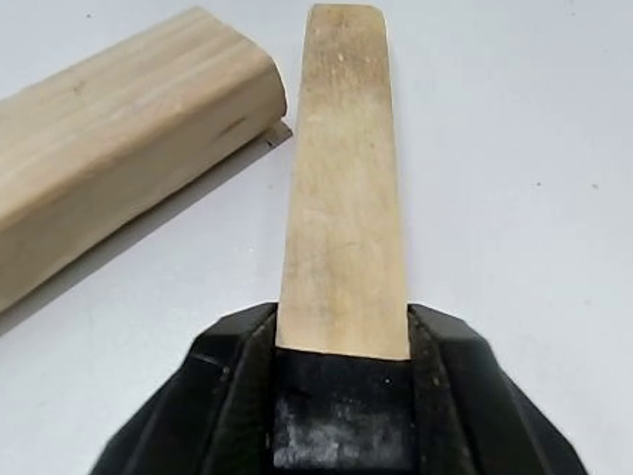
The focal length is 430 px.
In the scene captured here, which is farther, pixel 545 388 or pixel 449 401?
pixel 545 388

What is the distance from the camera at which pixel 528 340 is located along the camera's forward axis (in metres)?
0.100

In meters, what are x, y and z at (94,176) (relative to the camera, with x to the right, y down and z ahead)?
(-0.051, -0.014, 0.106)

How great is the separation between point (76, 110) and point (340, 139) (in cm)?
6.6

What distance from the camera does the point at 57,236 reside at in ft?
0.347

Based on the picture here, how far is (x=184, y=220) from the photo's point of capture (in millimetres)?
124

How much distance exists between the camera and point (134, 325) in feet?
0.347

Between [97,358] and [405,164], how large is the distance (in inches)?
3.80

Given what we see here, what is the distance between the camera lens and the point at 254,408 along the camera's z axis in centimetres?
7.4

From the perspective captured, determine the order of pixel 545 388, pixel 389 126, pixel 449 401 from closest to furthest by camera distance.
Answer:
1. pixel 449 401
2. pixel 545 388
3. pixel 389 126

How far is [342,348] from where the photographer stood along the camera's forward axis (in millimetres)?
88

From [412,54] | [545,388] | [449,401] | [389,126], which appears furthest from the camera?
[412,54]

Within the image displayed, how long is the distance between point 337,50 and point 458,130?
45 mm

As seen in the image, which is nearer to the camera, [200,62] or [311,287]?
[311,287]

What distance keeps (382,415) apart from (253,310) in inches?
1.40

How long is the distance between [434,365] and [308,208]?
0.052 metres

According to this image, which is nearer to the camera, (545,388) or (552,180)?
(545,388)

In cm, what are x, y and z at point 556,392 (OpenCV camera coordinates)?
(5.5, 3.6, 9.3)

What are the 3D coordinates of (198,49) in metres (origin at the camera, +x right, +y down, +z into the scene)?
(-0.032, -0.052, 0.131)

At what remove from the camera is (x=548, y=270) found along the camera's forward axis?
0.109 m

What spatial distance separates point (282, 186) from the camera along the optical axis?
132mm

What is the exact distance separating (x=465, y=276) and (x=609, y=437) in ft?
0.158

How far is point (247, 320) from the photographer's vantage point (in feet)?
0.281
